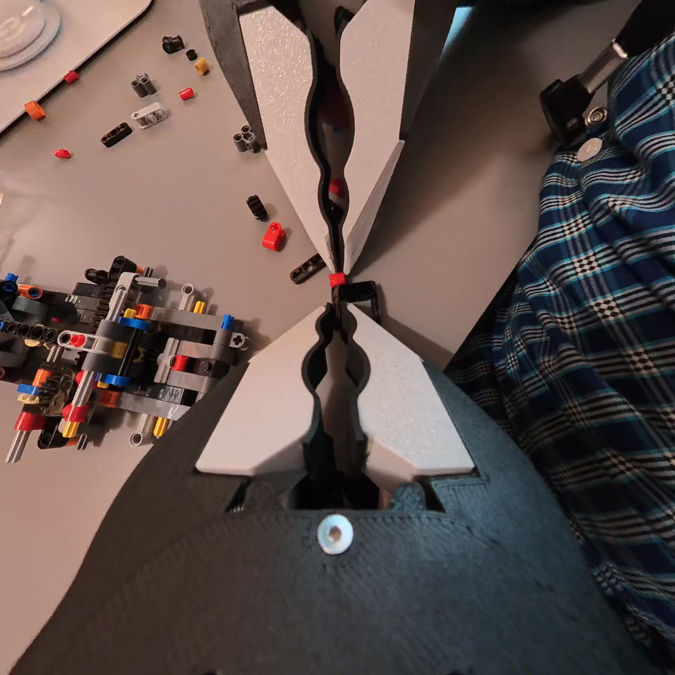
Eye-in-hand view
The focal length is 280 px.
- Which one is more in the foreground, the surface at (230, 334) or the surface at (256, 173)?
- The surface at (230, 334) is closer.
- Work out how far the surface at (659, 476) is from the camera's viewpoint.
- About 94 mm from the camera.
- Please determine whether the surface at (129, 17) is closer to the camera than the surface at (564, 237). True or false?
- false
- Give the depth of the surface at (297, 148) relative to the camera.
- 121 mm or so.
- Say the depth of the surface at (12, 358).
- Around 160 mm.
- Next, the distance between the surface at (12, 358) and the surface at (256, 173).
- 180 mm or so.
